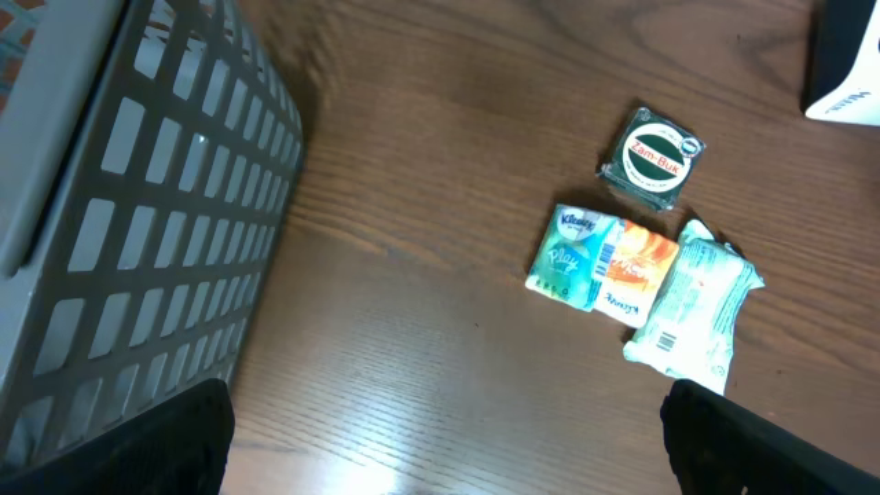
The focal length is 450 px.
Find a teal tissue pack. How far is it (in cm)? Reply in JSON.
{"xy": [567, 255], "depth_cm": 34.3}
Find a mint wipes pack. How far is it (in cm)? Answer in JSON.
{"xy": [690, 310], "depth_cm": 34.9}
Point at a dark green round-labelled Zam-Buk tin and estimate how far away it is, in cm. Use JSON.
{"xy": [653, 154], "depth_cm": 35.9}
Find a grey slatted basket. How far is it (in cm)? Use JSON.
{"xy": [125, 222], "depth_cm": 17.0}
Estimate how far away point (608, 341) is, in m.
0.377
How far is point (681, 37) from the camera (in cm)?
38.6
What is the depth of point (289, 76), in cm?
39.1
